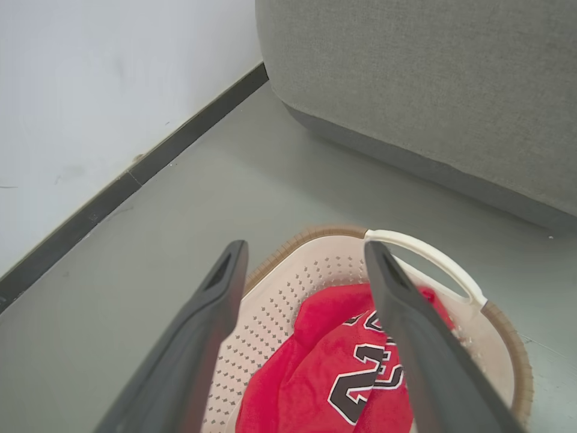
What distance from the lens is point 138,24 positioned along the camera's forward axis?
502mm

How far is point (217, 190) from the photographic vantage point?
1.895ft

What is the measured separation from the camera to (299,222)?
1.626ft

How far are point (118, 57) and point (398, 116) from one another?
1.530 feet

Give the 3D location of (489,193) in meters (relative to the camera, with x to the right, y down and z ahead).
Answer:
(0.260, -0.030, 0.352)

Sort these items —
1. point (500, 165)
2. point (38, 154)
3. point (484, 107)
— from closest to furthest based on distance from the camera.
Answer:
point (484, 107) → point (500, 165) → point (38, 154)

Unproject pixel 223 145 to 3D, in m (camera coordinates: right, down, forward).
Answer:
(-0.139, -0.153, 0.648)

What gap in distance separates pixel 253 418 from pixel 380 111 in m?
0.402

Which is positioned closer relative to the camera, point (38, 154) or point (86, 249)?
point (38, 154)

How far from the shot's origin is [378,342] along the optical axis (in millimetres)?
283

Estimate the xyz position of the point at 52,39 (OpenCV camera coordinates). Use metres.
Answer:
(-0.338, -0.253, 0.431)

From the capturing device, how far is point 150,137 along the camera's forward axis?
1.980ft

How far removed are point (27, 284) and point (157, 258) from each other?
25.3cm

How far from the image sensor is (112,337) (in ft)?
1.472

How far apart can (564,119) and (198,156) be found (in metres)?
0.601

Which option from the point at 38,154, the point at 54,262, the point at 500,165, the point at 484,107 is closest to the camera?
the point at 484,107

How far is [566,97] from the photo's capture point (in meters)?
0.219

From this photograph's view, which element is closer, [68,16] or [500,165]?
[500,165]

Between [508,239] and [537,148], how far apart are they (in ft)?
0.624

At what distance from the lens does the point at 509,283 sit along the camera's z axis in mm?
367

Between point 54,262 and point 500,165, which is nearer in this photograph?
point 500,165

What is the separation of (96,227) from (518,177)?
695 millimetres

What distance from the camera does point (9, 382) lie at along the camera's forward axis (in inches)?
17.30
